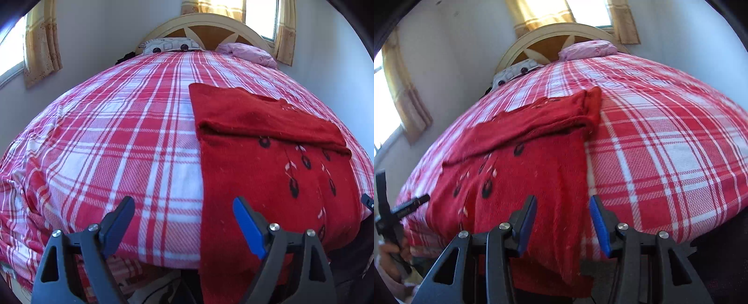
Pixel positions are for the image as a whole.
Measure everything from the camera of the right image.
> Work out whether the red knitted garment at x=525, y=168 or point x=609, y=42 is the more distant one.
Point x=609, y=42.
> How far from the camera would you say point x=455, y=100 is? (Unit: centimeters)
147.4 cm.
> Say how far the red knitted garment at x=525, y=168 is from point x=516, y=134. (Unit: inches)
3.1 in.
